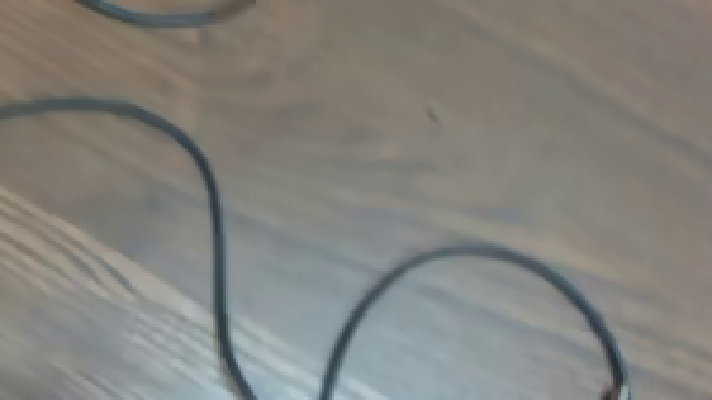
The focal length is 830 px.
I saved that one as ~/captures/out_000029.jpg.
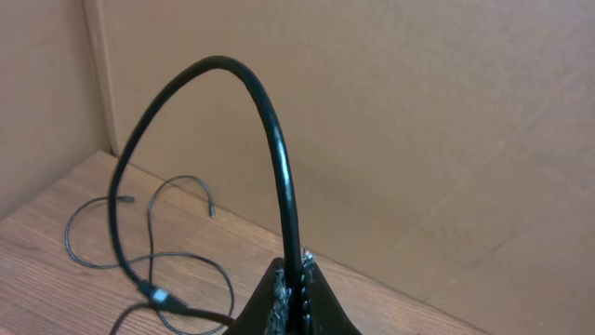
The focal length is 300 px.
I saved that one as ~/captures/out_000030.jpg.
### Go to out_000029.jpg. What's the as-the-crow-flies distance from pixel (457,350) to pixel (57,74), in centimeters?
23.3

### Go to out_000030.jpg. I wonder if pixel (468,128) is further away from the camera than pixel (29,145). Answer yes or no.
no

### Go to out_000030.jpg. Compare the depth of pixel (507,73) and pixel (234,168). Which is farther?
pixel (234,168)

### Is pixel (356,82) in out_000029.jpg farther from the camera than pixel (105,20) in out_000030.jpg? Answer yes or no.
no

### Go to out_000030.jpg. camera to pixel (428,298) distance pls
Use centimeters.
69.1

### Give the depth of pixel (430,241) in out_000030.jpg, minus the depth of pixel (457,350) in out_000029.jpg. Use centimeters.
18.6

